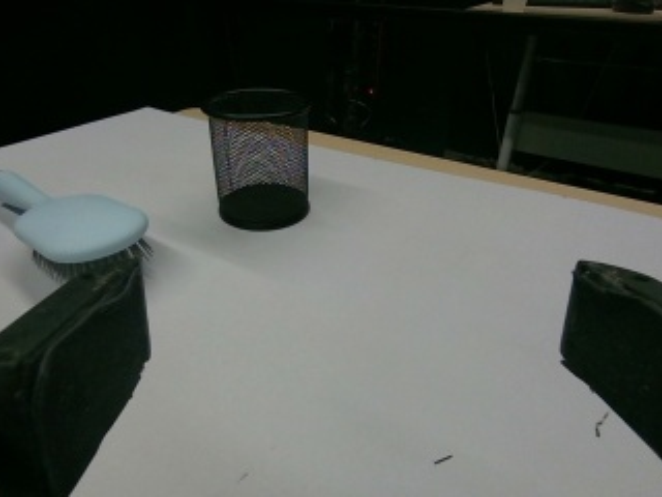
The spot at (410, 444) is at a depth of 217 millimeters.
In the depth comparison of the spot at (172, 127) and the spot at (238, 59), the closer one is the spot at (172, 127).
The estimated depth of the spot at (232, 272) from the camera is 331 millimeters.
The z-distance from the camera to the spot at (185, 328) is 279 millimeters.
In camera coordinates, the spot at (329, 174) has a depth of 483 millimeters.
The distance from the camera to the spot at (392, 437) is 219 millimeters.
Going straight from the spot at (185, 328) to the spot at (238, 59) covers 1539 millimeters.
